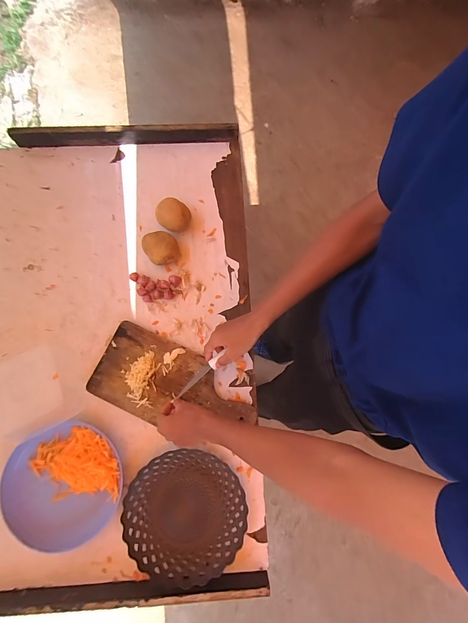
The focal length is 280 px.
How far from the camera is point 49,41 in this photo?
1551 mm

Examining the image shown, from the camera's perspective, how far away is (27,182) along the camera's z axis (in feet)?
2.25

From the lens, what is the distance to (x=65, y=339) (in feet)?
2.05

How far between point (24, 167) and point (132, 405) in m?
0.63

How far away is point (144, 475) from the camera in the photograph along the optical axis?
1.863 feet

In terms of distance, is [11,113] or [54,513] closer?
[54,513]

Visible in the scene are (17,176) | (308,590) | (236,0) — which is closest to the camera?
(17,176)

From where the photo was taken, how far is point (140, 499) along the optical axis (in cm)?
56.8

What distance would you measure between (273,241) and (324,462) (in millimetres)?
1318

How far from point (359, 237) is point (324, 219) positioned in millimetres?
1242

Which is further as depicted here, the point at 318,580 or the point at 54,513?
the point at 318,580

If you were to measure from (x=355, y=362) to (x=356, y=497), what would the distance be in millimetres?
174

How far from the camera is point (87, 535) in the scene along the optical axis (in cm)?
54.2

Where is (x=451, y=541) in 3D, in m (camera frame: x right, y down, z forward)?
(0.131, 0.138, 0.171)

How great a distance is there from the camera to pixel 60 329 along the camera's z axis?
630 mm

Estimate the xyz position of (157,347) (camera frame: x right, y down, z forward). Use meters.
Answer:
(-0.163, 0.076, 0.609)

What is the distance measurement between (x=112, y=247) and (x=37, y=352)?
279mm

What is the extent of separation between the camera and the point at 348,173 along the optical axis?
1.51 m

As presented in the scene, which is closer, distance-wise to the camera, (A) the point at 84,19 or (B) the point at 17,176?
(B) the point at 17,176

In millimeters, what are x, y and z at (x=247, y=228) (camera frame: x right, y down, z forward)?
(71, -424, 1452)

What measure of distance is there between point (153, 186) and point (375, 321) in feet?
1.95

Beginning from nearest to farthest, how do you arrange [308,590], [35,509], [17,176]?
1. [35,509]
2. [17,176]
3. [308,590]

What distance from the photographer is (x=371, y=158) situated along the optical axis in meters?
1.53
